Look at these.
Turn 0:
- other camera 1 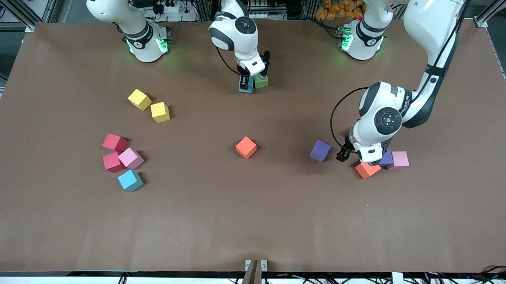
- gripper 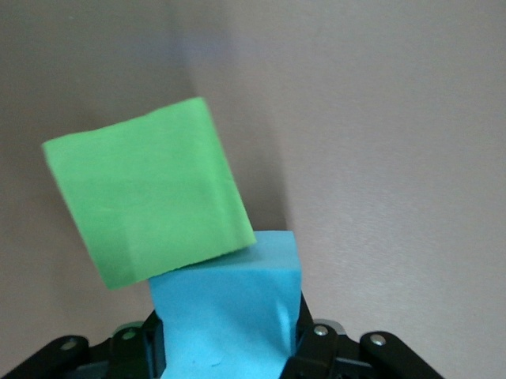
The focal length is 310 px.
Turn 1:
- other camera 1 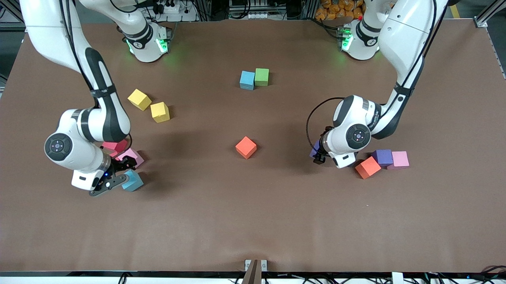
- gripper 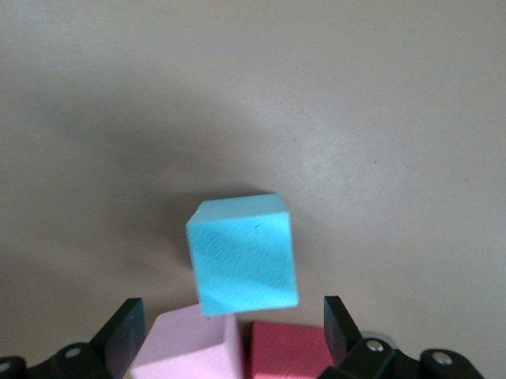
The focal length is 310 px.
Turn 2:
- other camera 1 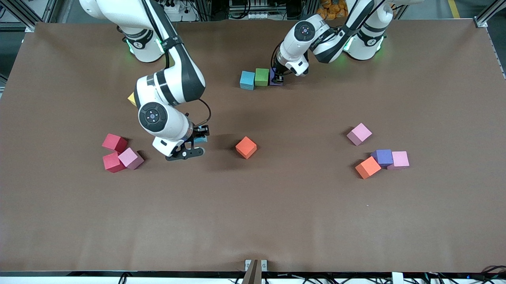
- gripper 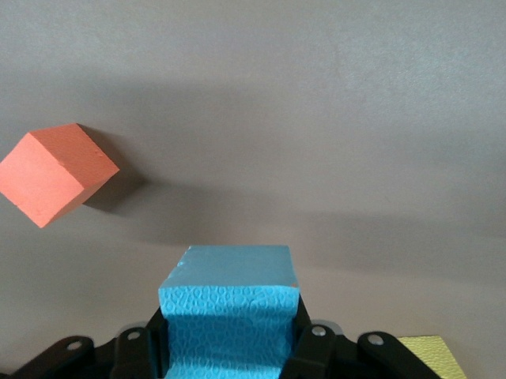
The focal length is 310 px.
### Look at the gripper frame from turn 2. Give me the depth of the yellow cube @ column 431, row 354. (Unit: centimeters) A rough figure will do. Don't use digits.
thirty-two centimetres

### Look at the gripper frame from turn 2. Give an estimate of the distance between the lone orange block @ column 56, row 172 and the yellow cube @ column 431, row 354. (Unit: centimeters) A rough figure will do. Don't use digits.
forty centimetres

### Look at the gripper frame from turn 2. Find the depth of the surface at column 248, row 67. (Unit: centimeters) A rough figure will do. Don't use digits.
twenty-six centimetres

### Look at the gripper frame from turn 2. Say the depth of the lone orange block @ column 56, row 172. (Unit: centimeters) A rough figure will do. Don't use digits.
twenty-four centimetres

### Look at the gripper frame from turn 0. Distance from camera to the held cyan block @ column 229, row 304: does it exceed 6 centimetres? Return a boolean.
true

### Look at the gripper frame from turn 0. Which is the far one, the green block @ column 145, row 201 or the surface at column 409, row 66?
the surface at column 409, row 66

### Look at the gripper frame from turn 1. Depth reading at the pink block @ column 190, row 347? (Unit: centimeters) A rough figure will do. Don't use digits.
nineteen centimetres

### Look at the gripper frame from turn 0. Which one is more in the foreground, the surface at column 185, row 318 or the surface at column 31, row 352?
the surface at column 185, row 318

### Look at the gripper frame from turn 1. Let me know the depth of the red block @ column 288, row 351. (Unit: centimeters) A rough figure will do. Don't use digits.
twenty-two centimetres

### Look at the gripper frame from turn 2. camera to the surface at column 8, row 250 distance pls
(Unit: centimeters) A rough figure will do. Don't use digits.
thirty-four centimetres

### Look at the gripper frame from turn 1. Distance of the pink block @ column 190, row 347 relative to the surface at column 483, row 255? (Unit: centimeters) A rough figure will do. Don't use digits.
twenty-three centimetres

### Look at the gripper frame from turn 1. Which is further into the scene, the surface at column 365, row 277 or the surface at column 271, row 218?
the surface at column 365, row 277

